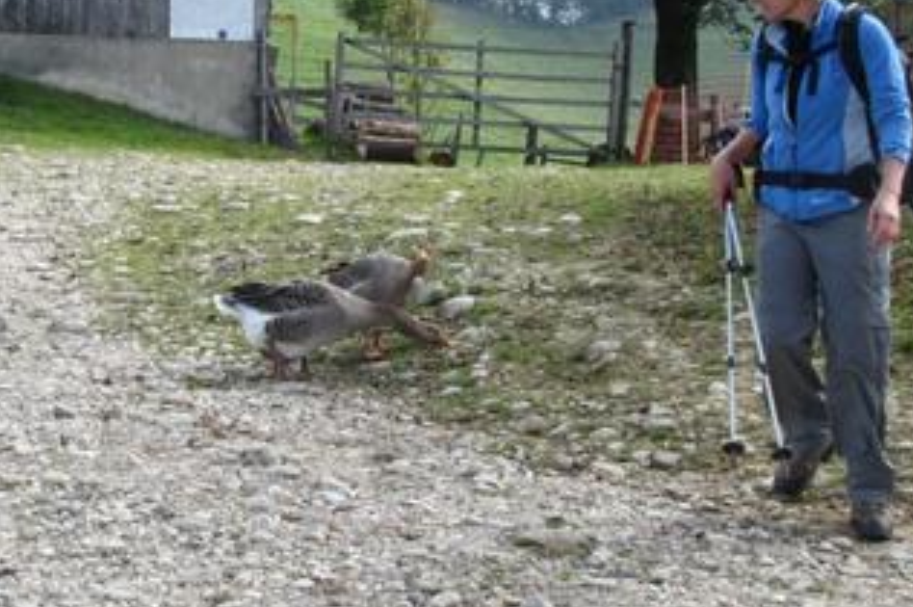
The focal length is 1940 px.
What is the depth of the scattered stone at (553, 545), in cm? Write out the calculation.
Opposite edges: (511, 542), (596, 542)
Actual span: about 27.3 cm
Apparent span = 596 - 511 = 85 px
Depth = focal length * actual span / apparent span = 1940 * 27.3 / 85 = 623.1 cm
